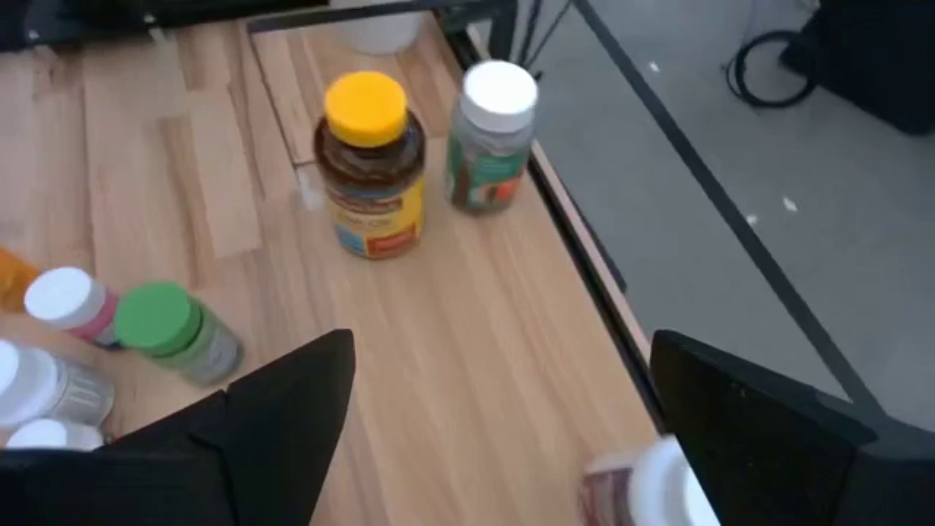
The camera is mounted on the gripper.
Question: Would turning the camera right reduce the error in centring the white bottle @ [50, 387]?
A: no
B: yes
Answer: A

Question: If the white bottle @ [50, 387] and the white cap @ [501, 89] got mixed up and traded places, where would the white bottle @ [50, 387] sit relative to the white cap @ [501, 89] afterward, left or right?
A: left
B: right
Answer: B

